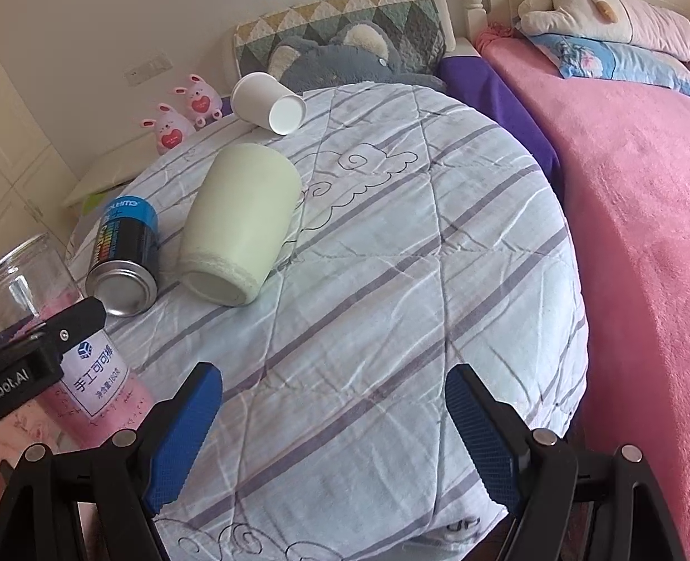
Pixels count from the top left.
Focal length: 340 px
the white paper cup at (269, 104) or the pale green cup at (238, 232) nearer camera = pale green cup
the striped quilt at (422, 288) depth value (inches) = 8.1
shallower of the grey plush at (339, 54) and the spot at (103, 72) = grey plush at (339, 54)
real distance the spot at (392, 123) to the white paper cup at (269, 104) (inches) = 5.6
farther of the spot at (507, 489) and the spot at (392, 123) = spot at (392, 123)
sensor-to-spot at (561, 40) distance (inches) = 24.9
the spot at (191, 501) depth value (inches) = 6.1
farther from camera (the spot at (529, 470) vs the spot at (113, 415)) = spot at (113, 415)
